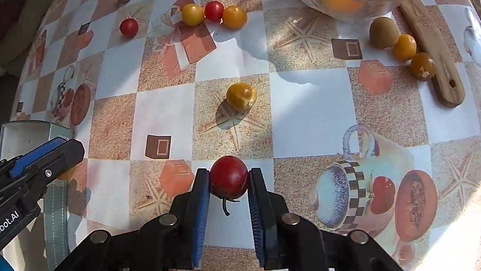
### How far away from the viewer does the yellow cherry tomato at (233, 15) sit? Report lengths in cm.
About 18.2 cm

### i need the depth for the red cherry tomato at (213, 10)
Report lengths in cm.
About 19.0 cm

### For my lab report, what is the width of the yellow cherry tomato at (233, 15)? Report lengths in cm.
About 2.1 cm

